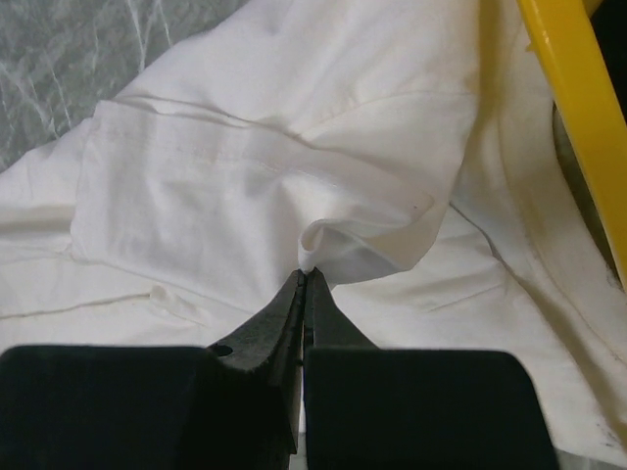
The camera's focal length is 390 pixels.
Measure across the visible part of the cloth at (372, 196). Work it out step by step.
Real size ≈ 30.3 cm
Edge pixels: (62, 138), (588, 237)
Size in the image = √((588 − 62)² + (237 − 138)²) = 535 px
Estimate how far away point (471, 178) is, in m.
0.18
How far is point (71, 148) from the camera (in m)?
0.24
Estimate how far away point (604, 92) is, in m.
0.10
